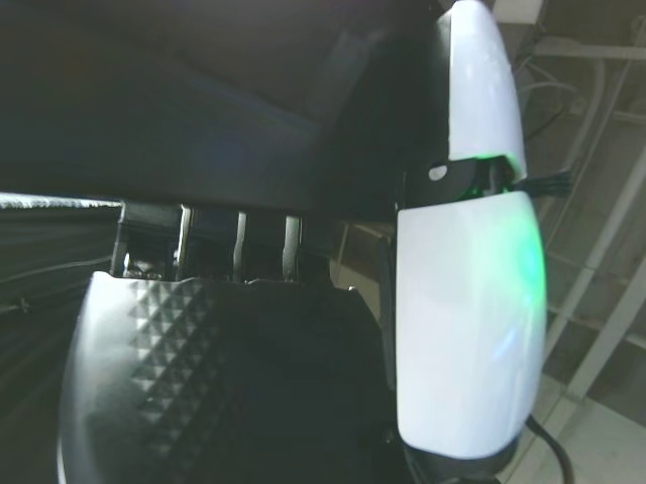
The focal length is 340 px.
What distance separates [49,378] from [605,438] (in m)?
3.00

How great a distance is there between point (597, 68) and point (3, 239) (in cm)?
240.6

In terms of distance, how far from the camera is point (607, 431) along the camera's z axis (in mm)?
2216

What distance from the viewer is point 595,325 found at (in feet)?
6.74

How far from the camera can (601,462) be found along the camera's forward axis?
83.03 inches

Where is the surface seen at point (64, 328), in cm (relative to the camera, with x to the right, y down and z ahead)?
(-45.9, 10.6, 56.0)

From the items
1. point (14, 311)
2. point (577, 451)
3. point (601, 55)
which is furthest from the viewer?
point (577, 451)

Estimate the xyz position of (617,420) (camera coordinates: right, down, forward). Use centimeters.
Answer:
(195.9, 107.1, 224.1)

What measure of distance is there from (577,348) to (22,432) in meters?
2.67

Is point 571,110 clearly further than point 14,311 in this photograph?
Yes

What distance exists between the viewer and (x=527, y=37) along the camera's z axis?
5.768ft

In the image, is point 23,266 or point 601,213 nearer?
point 23,266

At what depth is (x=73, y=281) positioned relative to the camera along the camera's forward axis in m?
0.59

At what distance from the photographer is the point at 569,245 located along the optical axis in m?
2.02

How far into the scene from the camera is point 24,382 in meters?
0.48

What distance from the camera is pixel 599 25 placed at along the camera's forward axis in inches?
61.13

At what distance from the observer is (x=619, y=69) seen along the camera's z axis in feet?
5.27

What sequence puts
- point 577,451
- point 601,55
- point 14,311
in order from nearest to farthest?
point 14,311 < point 601,55 < point 577,451

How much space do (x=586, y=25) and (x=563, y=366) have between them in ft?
6.58

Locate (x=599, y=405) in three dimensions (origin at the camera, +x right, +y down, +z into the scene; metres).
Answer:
(1.890, 0.996, 2.325)

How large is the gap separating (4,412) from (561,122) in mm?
2472

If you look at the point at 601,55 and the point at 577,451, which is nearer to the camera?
the point at 601,55

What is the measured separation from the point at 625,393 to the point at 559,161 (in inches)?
62.85
